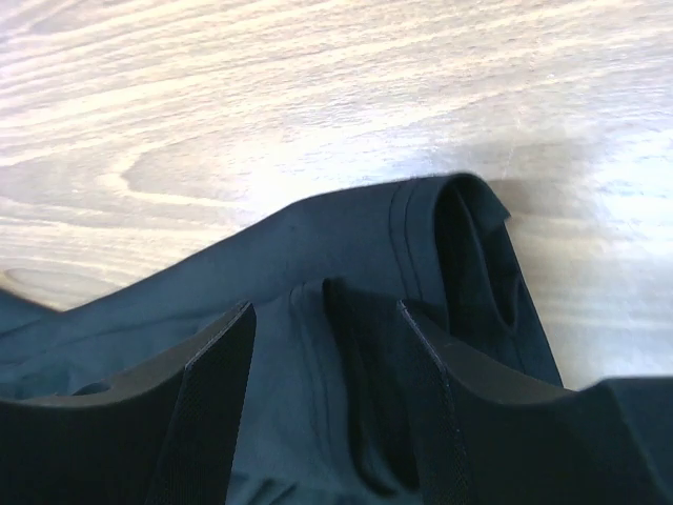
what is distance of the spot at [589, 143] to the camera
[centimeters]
13.7
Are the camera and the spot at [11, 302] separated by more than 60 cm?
no
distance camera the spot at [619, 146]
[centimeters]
13.3
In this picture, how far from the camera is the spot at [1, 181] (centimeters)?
29.9
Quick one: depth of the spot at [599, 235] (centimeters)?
13.9
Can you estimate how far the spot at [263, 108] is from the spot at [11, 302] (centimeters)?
25.5
